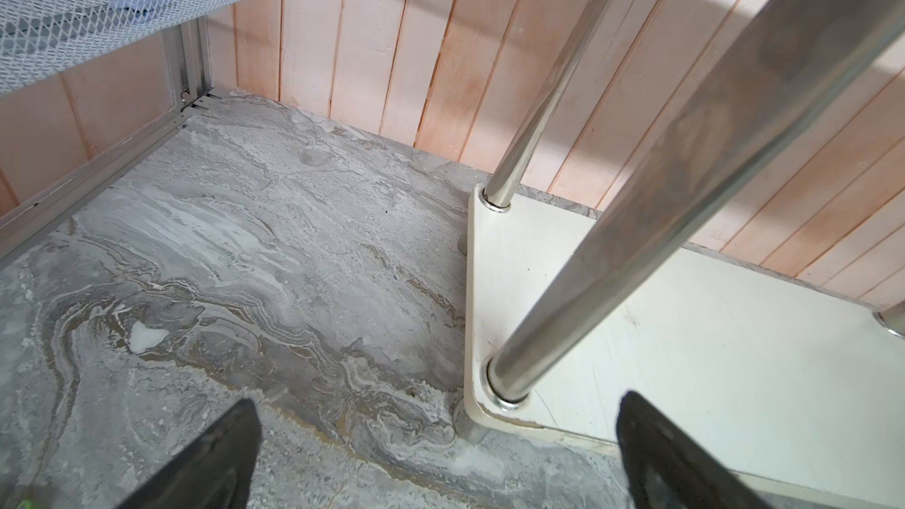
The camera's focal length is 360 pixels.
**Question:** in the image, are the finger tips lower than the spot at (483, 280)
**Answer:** yes

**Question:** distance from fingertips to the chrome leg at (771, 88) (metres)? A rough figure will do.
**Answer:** around 0.12 m

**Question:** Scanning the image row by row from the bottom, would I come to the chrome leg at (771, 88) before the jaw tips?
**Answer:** no

